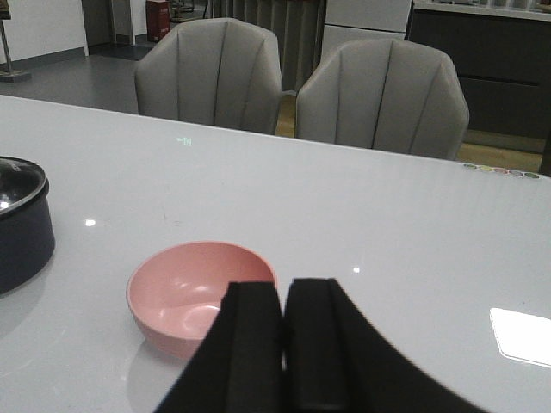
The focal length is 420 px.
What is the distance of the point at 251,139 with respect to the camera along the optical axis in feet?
2.890

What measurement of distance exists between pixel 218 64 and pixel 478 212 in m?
1.018

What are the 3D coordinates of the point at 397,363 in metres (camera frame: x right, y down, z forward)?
(0.023, 0.031, 0.080)

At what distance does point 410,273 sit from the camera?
518 mm

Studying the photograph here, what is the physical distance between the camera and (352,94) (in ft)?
4.215

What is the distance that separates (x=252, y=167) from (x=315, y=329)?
671 mm

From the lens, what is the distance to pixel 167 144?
32.59 inches

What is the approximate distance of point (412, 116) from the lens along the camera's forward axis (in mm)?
1246

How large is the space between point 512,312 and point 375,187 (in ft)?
1.002

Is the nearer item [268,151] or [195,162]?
[195,162]

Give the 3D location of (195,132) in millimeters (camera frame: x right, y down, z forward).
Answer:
(-165, -136, 900)

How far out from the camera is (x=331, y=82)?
126.1 centimetres

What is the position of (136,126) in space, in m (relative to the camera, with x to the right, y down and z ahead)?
(-0.292, -0.150, 0.908)

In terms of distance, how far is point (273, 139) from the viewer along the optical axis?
0.890m

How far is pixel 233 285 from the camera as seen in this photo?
11.2 centimetres

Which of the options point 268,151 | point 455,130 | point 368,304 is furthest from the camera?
point 455,130

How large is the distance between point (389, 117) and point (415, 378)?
1.280 meters

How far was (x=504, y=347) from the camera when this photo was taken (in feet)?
1.384

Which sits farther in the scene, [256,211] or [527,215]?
[527,215]

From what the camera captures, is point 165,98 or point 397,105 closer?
point 397,105

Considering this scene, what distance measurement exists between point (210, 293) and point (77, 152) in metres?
0.483

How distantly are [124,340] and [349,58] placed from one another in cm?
109.3

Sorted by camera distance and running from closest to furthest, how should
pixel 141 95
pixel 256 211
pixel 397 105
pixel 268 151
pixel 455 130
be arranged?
1. pixel 256 211
2. pixel 268 151
3. pixel 455 130
4. pixel 397 105
5. pixel 141 95
